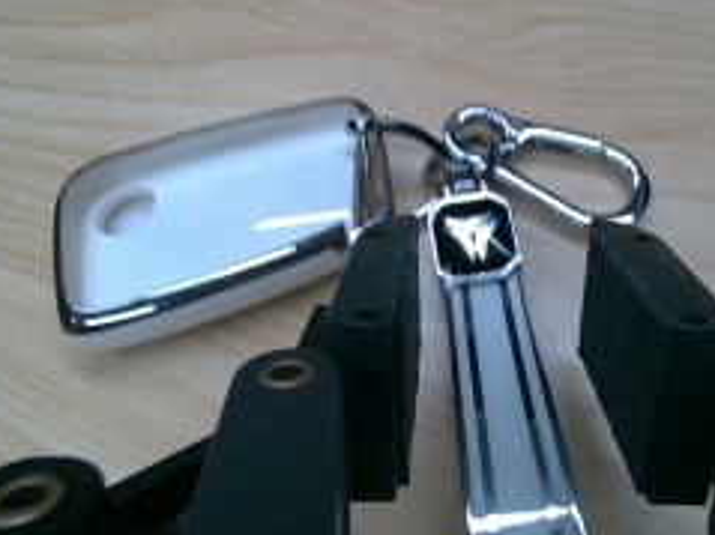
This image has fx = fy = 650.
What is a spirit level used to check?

Whether a surface is level

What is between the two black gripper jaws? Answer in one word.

Strap

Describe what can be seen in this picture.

A white key case with shiny silver edges lies on a light wooden surface, joined to a metal clip and a pale strap with dark stripes. The black jaws of a gripper are in the foreground, open on either side of the strap.

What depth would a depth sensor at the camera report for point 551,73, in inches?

6.0 in

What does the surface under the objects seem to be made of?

Light-coloured wood

